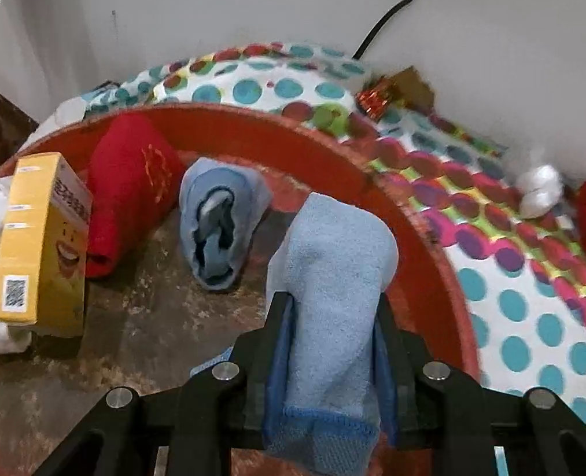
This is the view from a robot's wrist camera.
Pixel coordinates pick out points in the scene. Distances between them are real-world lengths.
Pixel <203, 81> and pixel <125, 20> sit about 358 mm from each other.
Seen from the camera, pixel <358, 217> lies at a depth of 118 mm.
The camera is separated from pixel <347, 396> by 97 mm.
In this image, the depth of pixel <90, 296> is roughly 185 mm.
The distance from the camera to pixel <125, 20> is 470 mm.
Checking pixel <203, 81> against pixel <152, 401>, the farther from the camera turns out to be pixel <203, 81>.
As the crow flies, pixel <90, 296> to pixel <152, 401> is 142 mm.
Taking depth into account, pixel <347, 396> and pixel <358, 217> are 58 mm apart.
